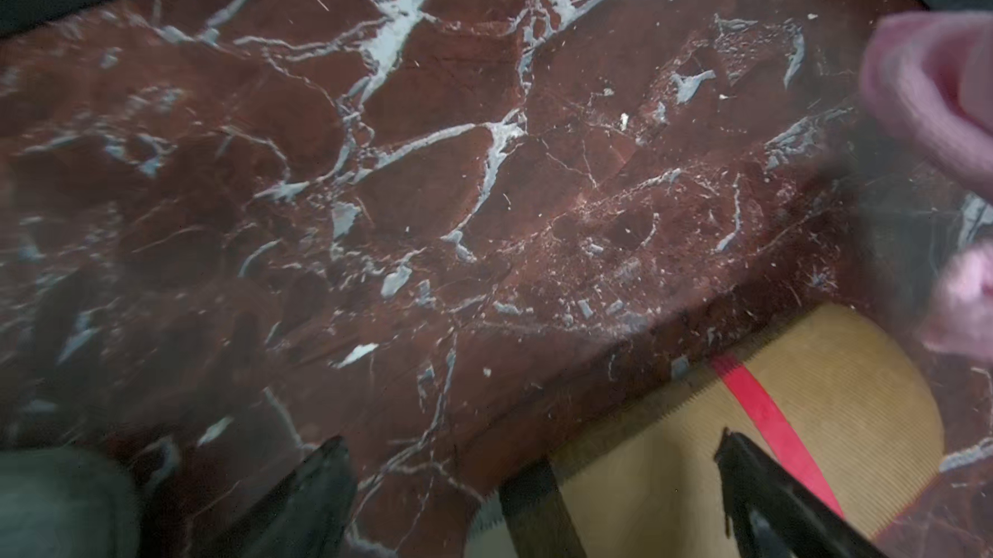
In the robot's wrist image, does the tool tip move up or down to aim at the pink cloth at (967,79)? up
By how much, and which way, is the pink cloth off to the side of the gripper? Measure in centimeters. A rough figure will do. right: 14
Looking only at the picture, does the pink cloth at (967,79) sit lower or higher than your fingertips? higher
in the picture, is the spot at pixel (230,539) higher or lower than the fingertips lower
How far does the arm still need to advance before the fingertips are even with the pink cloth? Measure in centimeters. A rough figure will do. 7
